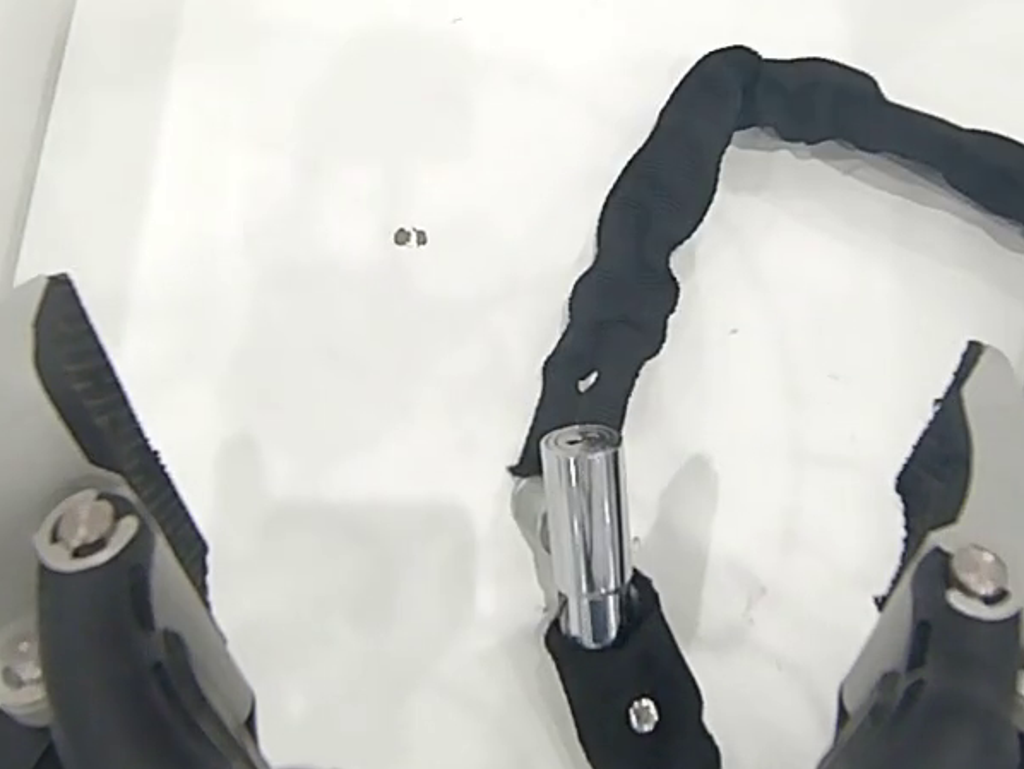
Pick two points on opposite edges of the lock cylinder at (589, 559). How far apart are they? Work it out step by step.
Actual span ≈ 5.0 cm
Edges: (579, 427), (597, 647)
Span in the image = √((597 - 579)² + (647 - 427)²) = 221 px
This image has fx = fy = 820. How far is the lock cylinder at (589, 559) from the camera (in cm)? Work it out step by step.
Distance from the camera = focal length · actual span / span in the image = 820 · 5.0 / 221 = 18.6 cm
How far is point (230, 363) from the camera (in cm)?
22.3
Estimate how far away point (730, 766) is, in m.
0.202
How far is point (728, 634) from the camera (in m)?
0.212
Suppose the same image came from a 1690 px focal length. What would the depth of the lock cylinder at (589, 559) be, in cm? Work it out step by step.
Distance from the camera = focal length · actual span / span in the image = 1690 · 5.0 / 221 = 38.2 cm
